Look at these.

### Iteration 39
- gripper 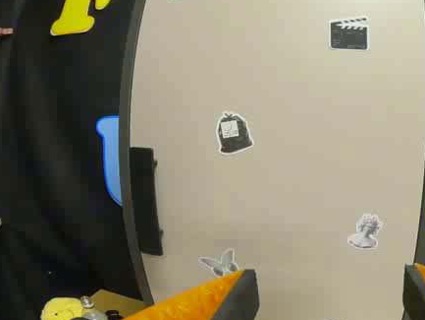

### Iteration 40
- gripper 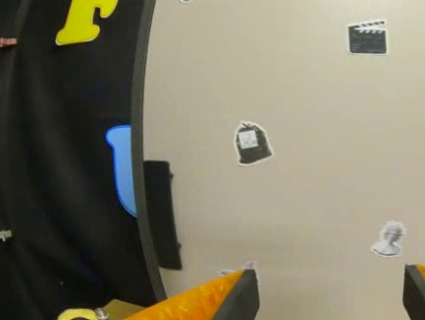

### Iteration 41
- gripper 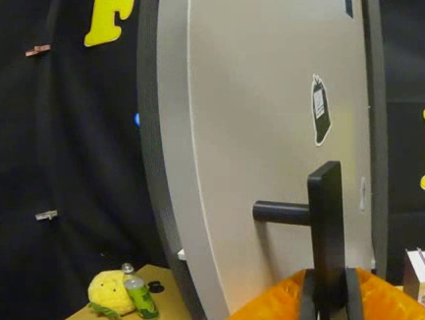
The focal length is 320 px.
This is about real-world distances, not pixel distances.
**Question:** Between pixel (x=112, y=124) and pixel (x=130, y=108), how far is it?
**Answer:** 9.4 cm.

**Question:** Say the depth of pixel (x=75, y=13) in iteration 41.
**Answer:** 101.7 cm.

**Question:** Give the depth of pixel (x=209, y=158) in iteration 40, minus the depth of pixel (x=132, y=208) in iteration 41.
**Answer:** -66.7 cm.

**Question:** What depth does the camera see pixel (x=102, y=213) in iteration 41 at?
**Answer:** 108.3 cm.

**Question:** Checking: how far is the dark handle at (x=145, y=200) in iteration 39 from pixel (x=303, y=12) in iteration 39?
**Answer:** 30.1 cm.

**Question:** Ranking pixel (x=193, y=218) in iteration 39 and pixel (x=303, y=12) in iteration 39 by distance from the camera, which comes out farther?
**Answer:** Pixel (x=193, y=218) in iteration 39.

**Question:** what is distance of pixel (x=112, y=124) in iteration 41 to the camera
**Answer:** 101.4 cm.

